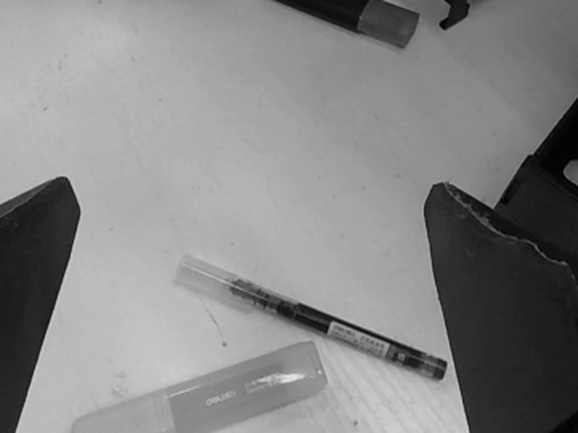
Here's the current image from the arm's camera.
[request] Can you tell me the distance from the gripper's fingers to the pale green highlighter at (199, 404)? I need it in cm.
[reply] 17.8 cm
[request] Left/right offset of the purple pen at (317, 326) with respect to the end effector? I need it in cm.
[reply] Right by 2.6 cm
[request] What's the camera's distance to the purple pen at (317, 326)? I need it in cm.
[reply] 31.2 cm
